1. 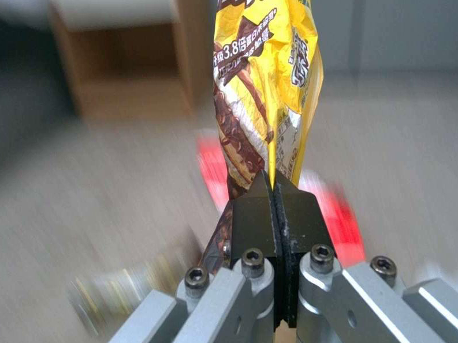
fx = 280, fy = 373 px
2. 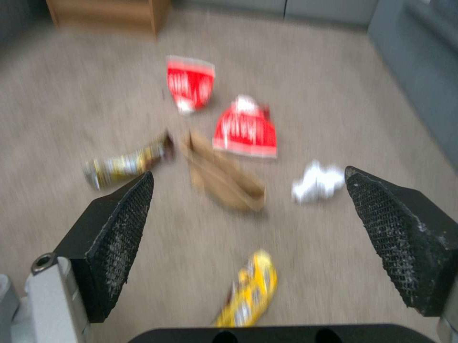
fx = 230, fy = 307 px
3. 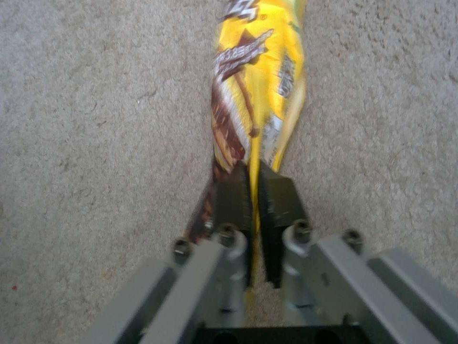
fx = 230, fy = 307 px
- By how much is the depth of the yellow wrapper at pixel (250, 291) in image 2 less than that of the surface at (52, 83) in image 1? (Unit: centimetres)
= 52.3
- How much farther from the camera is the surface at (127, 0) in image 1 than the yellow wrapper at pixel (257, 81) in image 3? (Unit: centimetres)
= 67.0
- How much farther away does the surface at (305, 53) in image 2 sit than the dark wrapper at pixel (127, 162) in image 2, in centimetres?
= 28.9
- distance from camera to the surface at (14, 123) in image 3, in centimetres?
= 15.0
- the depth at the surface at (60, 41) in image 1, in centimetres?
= 83.4
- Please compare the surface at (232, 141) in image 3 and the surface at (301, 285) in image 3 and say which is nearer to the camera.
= surface at (301, 285) in image 3
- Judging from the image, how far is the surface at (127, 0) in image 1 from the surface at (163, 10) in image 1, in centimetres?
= 10.3
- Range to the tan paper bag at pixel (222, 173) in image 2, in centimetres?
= 40.3
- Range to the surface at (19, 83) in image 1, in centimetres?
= 75.1
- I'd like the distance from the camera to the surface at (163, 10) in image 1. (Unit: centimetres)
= 78.3
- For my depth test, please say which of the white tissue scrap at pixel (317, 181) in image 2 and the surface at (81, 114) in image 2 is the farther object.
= surface at (81, 114) in image 2
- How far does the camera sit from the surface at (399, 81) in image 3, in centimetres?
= 13.7
